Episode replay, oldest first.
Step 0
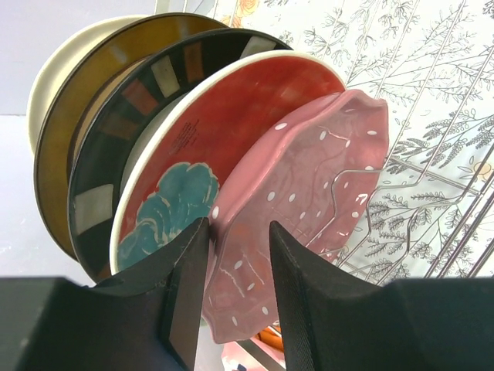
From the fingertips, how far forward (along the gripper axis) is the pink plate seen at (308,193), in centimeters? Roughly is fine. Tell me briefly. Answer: Roughly 5 centimetres ahead of the tips.
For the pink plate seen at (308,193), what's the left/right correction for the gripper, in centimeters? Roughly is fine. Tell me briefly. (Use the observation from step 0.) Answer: 5 centimetres right to line up with the pink plate seen at (308,193).
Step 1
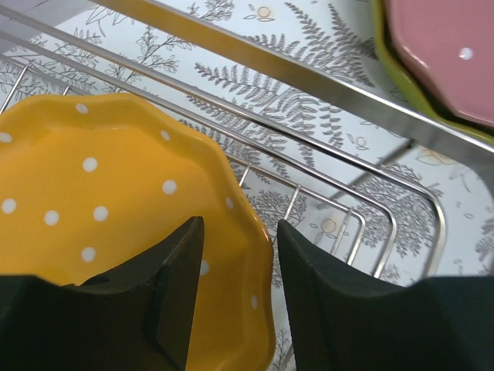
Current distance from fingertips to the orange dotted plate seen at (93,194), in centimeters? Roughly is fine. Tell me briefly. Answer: My estimate: 8 centimetres.
